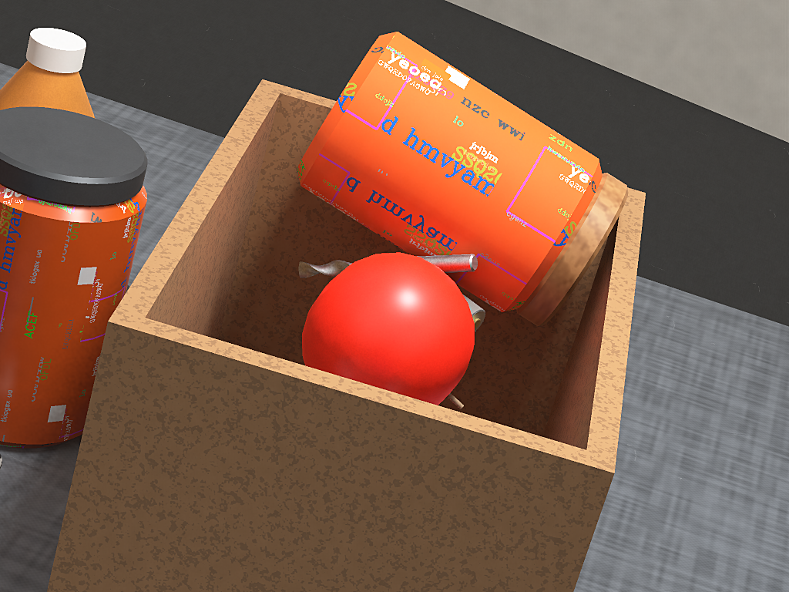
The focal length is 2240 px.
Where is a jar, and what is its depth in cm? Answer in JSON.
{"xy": [463, 179], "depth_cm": 102.1}
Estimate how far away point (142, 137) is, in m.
1.46
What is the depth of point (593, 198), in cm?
103.7
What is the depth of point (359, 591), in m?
0.88
